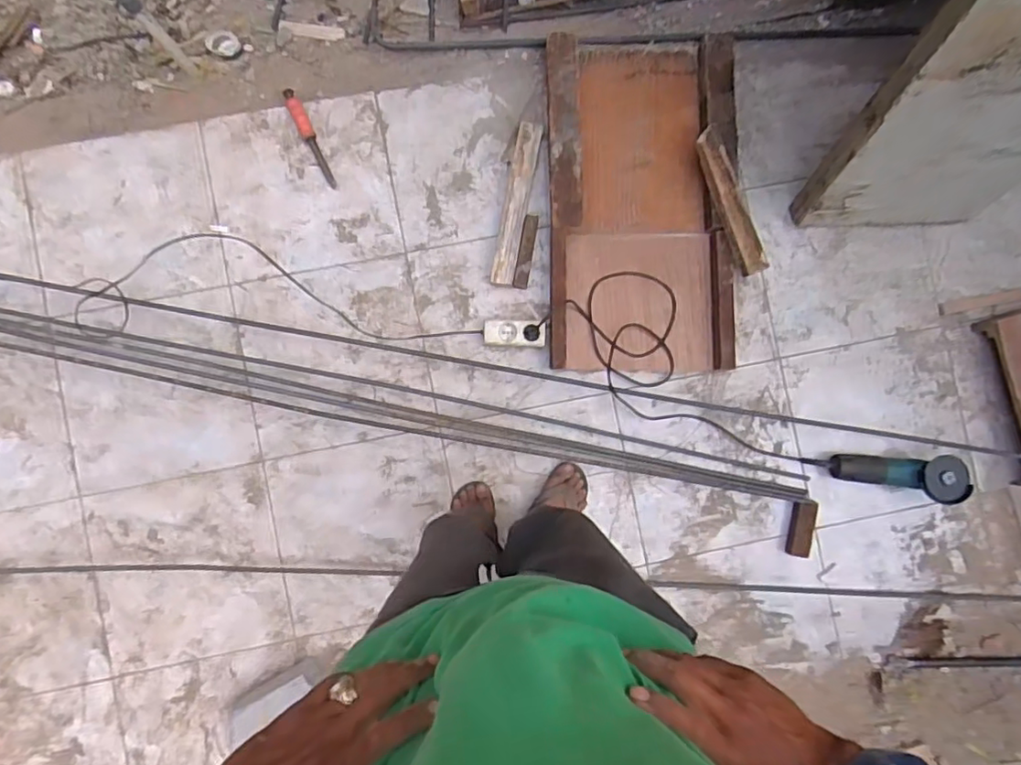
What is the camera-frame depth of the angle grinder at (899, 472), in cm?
130.9
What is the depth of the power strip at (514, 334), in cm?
131.8
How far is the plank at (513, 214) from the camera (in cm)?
133.2
